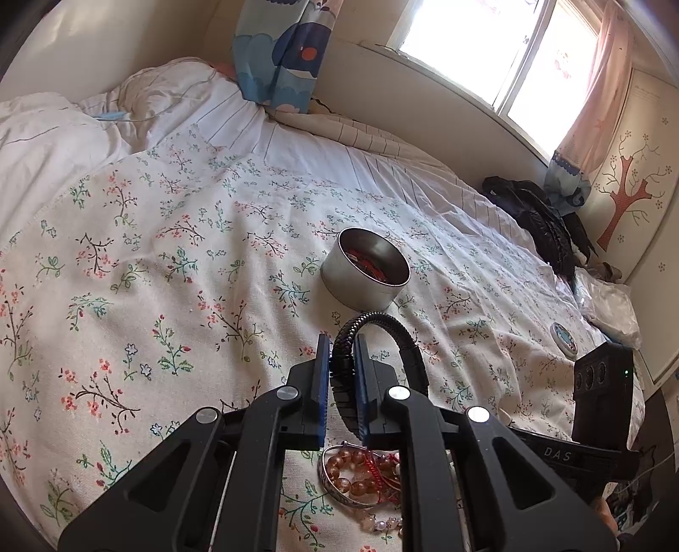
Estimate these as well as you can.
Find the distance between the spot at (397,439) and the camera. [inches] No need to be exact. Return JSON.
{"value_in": 3}
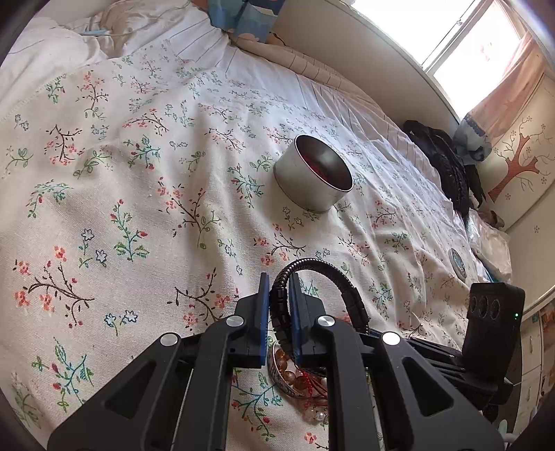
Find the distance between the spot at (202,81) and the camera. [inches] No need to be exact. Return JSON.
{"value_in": 13}
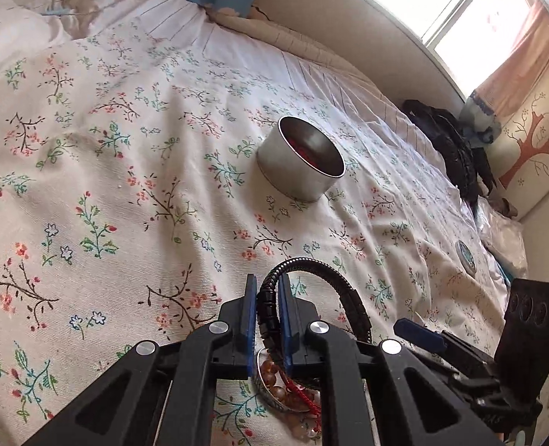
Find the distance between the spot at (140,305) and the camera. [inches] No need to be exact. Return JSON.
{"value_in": 5}
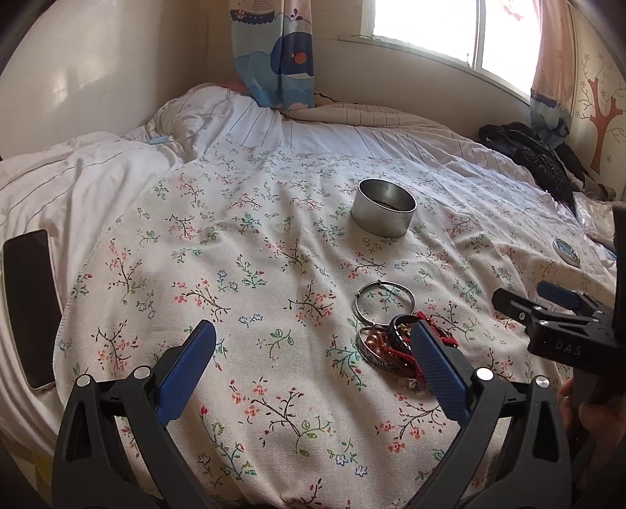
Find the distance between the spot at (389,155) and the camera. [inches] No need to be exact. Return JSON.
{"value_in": 26}
